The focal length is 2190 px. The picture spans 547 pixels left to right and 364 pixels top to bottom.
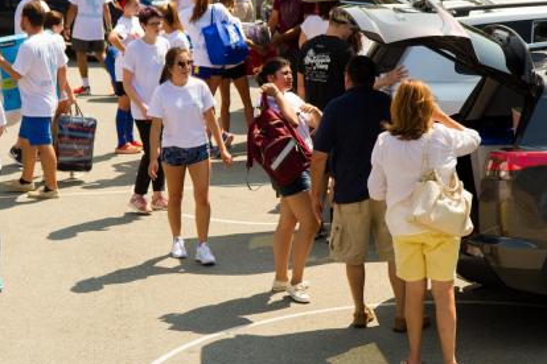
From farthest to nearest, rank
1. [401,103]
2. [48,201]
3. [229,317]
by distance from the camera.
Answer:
[48,201]
[229,317]
[401,103]

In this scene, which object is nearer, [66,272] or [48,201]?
[66,272]

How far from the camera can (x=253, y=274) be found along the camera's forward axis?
1671 cm

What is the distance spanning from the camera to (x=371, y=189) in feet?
42.4

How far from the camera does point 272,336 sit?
14.3m

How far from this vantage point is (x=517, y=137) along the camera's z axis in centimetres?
1305

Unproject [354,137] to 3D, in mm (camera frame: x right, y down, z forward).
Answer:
(516, -281, 13882)

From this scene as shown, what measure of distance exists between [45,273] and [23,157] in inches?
171

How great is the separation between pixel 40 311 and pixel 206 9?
7195mm

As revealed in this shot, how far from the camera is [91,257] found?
58.4 feet

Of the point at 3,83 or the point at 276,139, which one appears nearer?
the point at 276,139

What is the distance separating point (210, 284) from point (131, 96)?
3.80m

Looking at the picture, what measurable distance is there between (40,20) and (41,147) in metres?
1.21

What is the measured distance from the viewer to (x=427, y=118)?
12498 millimetres

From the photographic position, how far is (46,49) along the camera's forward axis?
20691 millimetres

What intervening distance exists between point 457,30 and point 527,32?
181 inches

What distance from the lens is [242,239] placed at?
1843 centimetres

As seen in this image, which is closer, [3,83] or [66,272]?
[66,272]

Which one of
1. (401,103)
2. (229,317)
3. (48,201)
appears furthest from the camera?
(48,201)

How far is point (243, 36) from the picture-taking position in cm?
2267

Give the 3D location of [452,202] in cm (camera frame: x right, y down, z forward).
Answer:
(101, 12, 1240)

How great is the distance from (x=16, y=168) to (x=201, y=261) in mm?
6623

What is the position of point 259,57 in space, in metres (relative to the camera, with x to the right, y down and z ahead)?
(-0.15, -1.31, 22.88)
